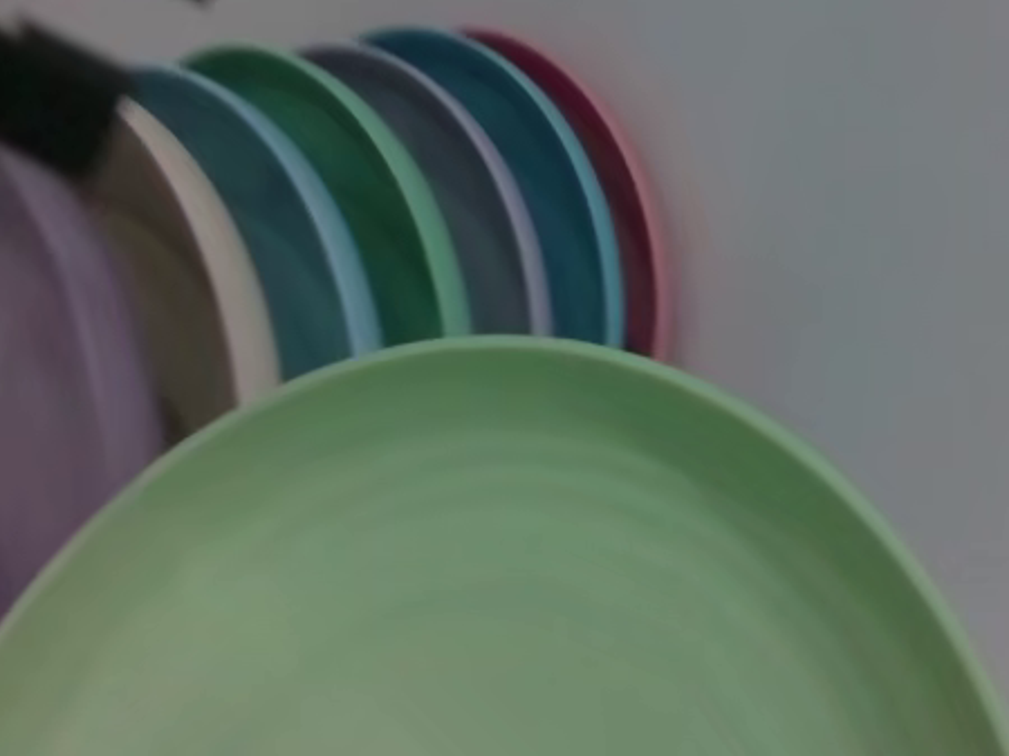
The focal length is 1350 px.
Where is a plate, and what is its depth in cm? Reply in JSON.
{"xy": [543, 155], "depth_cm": 48.7}
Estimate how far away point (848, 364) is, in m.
0.477
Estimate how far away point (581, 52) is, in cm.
52.3
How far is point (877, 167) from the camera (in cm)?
45.7
